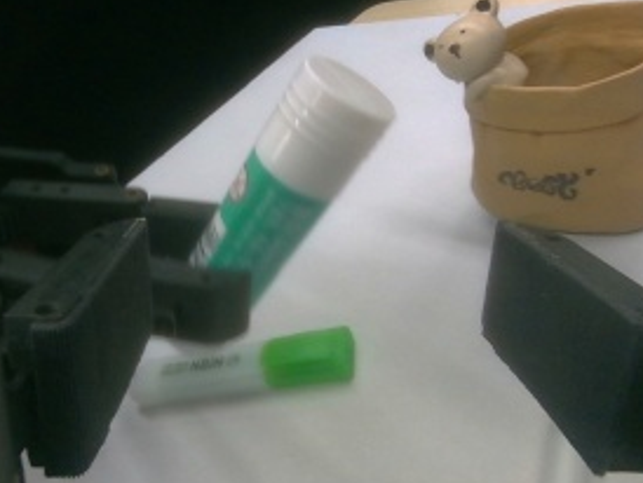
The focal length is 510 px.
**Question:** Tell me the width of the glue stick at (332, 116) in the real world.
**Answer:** About 0.023 meters

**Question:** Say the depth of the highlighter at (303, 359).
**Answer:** About 0.227 meters

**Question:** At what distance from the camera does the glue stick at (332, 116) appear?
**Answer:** About 0.113 meters

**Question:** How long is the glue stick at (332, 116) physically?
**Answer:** About 0.058 meters

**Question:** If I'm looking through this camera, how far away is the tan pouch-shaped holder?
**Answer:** About 0.192 meters

